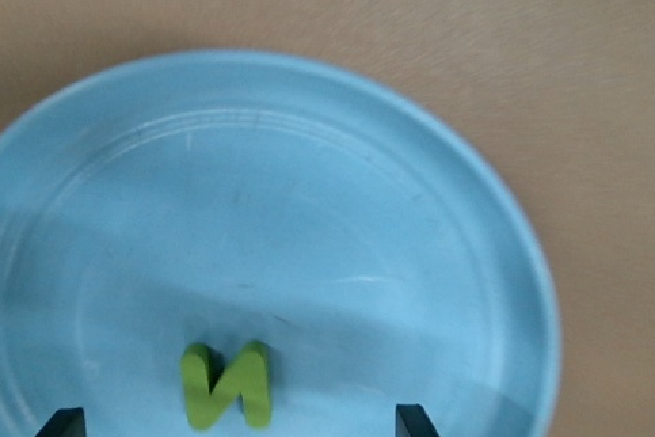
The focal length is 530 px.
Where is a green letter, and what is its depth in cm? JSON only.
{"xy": [243, 379], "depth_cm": 17.6}
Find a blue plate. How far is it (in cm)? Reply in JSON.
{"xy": [223, 200], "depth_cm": 16.7}
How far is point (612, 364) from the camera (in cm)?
18.1
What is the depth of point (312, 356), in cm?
18.0
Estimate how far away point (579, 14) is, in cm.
15.1
